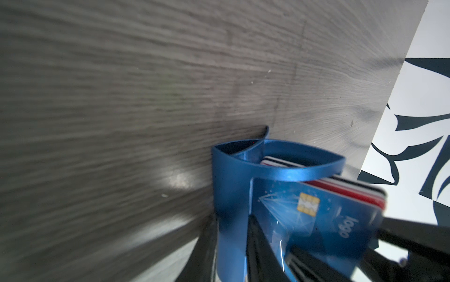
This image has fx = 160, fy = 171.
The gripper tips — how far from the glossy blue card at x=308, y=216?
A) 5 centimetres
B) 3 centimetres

A

